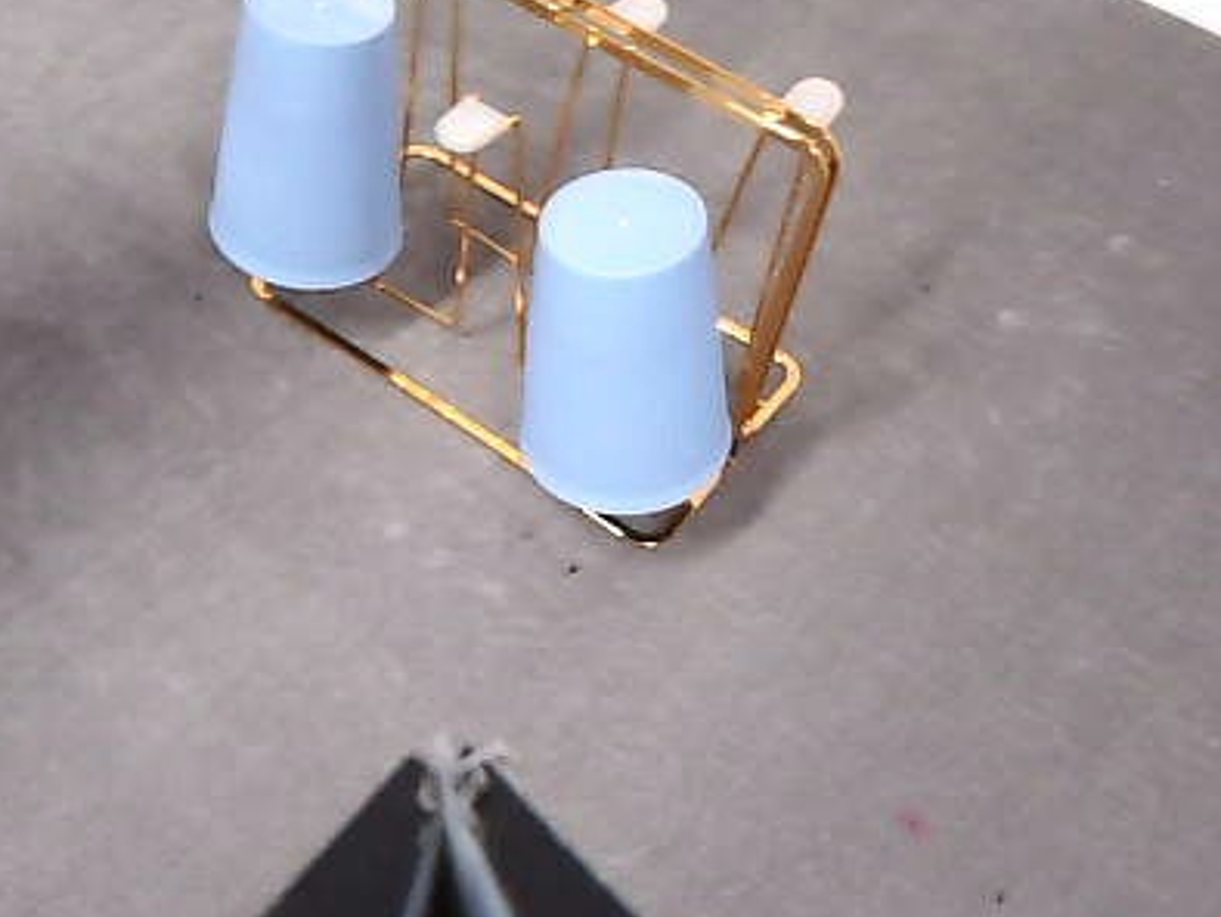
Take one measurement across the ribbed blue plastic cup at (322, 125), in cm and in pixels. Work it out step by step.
Physical span ≈ 6.6 cm
Endpoints: (224, 125), (401, 125)
Apparent span = 401 - 224 = 177 px
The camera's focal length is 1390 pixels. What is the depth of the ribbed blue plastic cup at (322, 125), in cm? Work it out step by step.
Distance from the camera = focal length · physical span / apparent span = 1390 · 6.6 / 177 = 51.8 cm
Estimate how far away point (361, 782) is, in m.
0.50
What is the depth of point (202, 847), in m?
0.49
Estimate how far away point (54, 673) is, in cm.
51.9
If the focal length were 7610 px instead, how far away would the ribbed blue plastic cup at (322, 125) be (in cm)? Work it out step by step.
Distance from the camera = focal length · physical span / apparent span = 7610 · 6.6 / 177 = 283.8 cm
